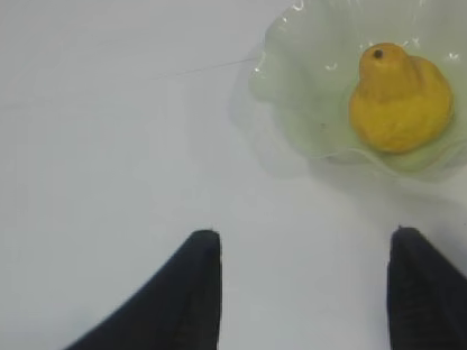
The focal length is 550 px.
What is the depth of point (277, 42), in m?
0.450
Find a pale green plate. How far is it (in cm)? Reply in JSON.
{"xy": [293, 80], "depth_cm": 45.0}
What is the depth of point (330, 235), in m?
0.380
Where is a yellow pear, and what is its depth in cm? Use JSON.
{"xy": [400, 93], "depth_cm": 37.2}
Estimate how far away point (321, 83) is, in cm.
46.9
